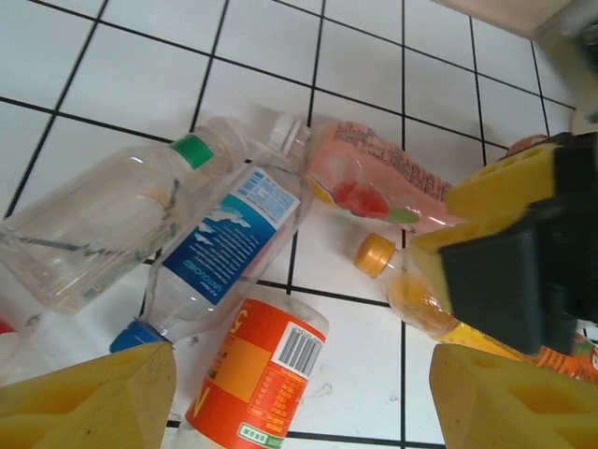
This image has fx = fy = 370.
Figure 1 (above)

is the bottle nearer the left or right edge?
left
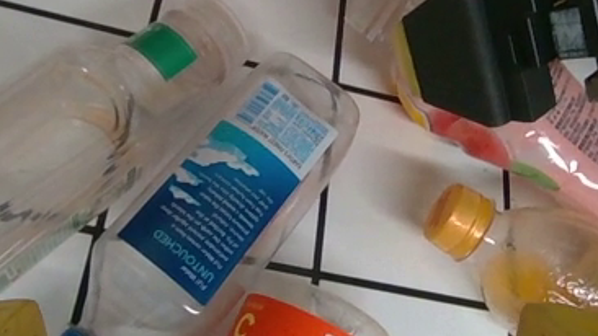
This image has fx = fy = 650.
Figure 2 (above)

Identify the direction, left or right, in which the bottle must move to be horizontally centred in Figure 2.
right
